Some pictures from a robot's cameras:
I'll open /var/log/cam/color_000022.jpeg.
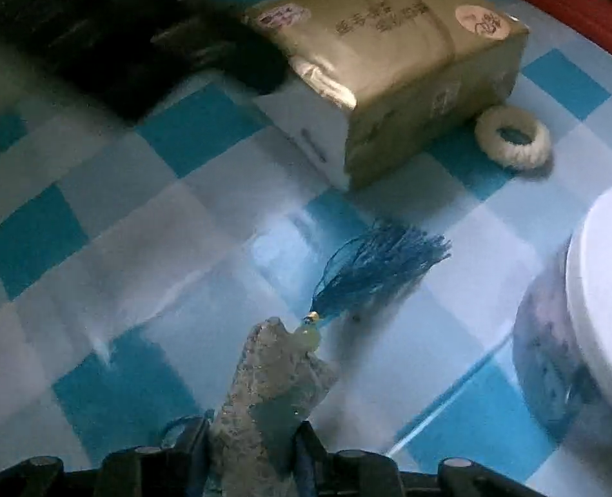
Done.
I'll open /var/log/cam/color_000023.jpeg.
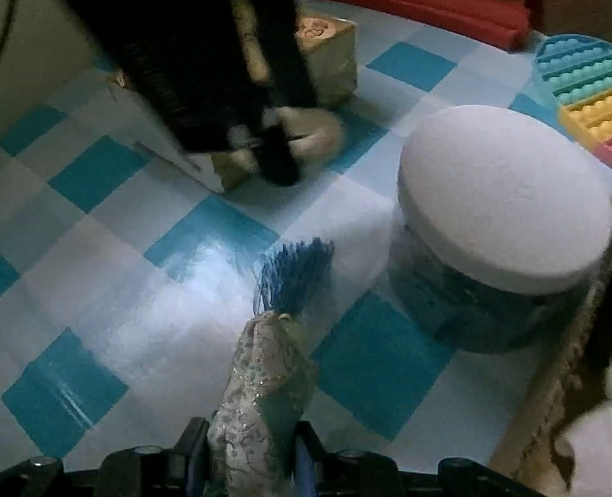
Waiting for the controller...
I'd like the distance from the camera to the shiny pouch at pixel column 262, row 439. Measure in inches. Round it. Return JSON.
{"value_in": 5}
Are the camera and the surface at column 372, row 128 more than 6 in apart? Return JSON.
{"value": true}
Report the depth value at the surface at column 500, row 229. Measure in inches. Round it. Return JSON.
{"value_in": 7}
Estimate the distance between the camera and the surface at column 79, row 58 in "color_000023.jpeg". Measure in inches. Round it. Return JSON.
{"value_in": 15}
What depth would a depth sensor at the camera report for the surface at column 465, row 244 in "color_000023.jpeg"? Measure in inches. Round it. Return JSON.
{"value_in": 7}
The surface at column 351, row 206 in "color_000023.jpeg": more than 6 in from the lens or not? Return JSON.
{"value": true}
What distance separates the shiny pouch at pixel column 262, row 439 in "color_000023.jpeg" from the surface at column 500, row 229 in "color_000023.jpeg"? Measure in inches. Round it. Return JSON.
{"value_in": 5}
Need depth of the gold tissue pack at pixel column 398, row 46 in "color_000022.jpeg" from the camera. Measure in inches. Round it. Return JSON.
{"value_in": 8}
